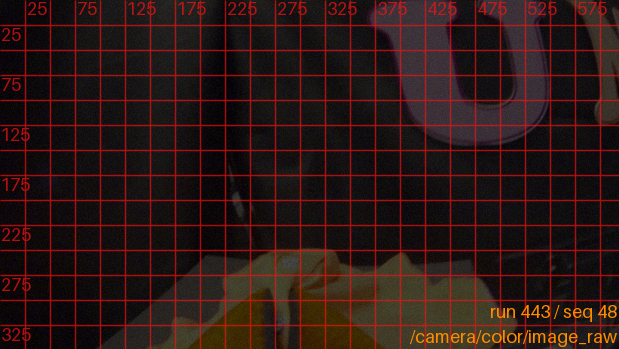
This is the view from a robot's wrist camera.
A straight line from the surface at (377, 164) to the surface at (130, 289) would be 51.5 centimetres long.
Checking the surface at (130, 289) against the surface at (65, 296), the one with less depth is the surface at (65, 296).
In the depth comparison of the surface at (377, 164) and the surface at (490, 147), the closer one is the surface at (490, 147).
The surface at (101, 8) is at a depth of 27.3 centimetres.
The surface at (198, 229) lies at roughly 46.3 centimetres from the camera.
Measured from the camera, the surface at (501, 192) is 44.2 centimetres away.
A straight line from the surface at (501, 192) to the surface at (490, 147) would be 10.5 centimetres long.
